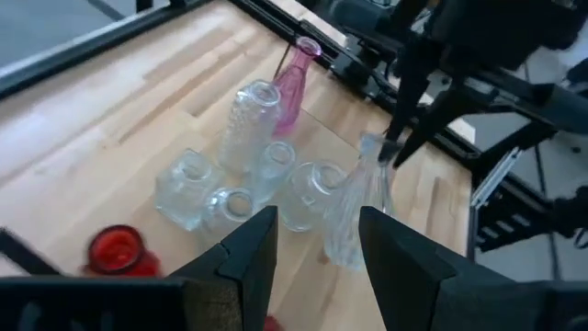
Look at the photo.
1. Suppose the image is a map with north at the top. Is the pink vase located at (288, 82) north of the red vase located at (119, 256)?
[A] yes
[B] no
[A]
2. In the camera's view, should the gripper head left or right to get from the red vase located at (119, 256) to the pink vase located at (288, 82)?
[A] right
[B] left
[A]
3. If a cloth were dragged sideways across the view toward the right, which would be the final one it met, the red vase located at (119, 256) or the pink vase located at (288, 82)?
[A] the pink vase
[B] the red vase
[A]
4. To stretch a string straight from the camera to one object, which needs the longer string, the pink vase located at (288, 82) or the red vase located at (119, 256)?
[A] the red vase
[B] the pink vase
[B]
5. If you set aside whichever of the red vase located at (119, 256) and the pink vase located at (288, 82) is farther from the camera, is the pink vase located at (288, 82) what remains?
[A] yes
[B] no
[B]
